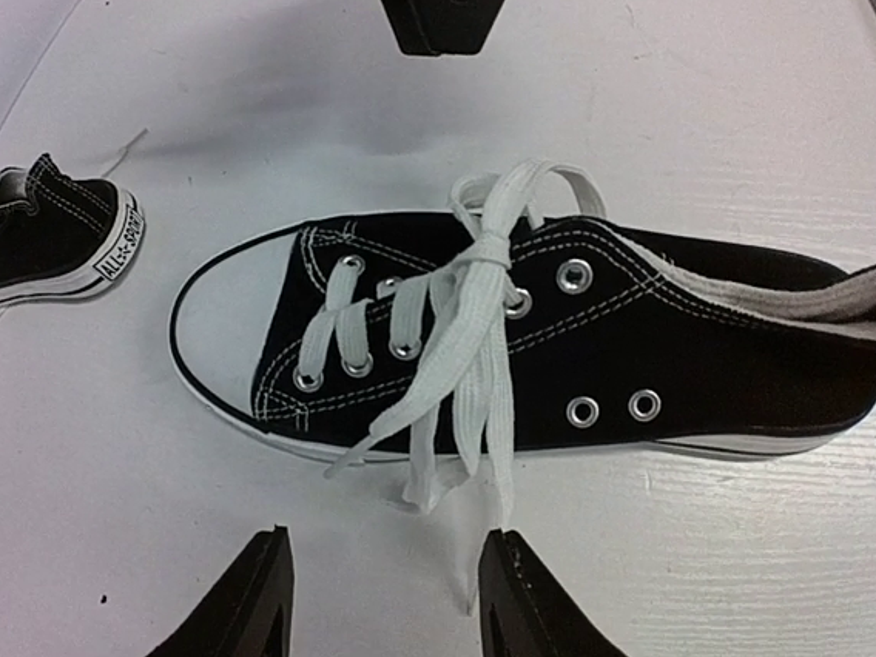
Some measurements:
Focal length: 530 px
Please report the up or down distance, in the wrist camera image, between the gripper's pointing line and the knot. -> Up by 0.04 m
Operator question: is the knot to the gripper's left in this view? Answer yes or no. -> No
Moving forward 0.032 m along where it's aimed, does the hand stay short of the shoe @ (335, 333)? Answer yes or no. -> Yes
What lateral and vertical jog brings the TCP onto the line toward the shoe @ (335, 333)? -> Left by 0.02 m and up by 0.01 m
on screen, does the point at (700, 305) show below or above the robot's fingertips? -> Above
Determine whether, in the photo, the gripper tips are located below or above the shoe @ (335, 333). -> Below
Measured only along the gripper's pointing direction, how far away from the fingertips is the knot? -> 0.06 m
